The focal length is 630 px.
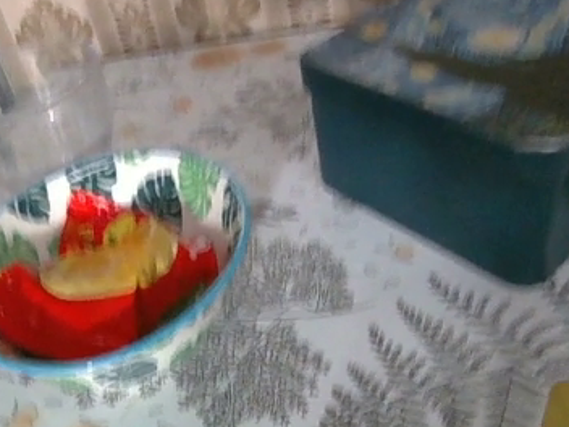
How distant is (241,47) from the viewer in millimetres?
488

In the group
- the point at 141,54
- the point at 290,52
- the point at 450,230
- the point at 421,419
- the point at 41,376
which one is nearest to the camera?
the point at 41,376

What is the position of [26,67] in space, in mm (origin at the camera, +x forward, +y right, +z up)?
(330, -142, 81)

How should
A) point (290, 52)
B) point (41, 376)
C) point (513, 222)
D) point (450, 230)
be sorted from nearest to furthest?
point (41, 376) < point (513, 222) < point (450, 230) < point (290, 52)

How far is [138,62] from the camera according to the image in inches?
19.60

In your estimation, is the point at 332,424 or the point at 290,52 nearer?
the point at 332,424

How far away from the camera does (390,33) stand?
0.30 m

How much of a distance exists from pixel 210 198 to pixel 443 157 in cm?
9.7

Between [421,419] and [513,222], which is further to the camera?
[513,222]

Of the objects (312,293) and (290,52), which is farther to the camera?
(290,52)

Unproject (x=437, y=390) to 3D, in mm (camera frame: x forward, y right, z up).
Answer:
(241, 55, -65)

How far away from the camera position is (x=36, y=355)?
23.2cm

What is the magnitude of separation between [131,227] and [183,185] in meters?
0.03

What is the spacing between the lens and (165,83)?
462 mm

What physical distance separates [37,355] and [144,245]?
2.31 inches

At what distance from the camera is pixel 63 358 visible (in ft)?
0.73

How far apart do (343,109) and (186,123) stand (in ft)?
0.51

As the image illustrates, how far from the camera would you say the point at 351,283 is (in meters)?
0.29

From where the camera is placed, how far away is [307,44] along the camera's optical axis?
18.66 inches

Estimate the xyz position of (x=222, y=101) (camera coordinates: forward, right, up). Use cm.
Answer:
(42.9, -4.3, 7.7)

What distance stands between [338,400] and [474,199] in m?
0.10

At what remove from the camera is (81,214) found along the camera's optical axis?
11.29 inches

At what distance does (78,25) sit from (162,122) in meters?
0.15
